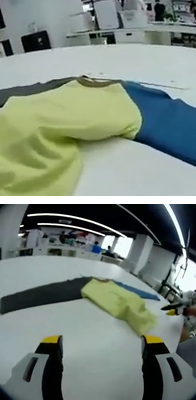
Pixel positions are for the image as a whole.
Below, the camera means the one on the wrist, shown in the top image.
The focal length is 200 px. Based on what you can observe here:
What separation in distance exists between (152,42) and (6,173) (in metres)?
2.510

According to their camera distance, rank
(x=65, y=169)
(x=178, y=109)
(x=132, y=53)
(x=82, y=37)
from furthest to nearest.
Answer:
(x=82, y=37)
(x=132, y=53)
(x=178, y=109)
(x=65, y=169)

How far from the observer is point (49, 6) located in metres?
2.595

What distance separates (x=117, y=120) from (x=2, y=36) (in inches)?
159.99

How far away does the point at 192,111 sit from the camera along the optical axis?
311mm

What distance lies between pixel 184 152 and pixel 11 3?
10.948ft

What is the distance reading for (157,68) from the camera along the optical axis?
574 mm

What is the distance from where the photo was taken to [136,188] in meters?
0.181

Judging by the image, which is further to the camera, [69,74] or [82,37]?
[82,37]

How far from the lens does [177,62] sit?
0.642 meters

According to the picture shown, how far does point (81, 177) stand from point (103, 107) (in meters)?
0.163

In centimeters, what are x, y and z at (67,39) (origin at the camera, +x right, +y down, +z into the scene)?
(-41.6, -89.2, 288.6)

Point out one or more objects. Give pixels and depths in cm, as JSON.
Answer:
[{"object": "grey sleeve", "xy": [4, 93], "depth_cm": 53.1}]

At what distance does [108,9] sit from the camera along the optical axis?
2.291 meters

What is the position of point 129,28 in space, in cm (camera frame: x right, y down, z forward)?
(40.9, -84.4, 228.4)

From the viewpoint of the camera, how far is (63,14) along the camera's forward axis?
2.831 metres

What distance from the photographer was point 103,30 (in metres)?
2.430

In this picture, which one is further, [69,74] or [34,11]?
[34,11]
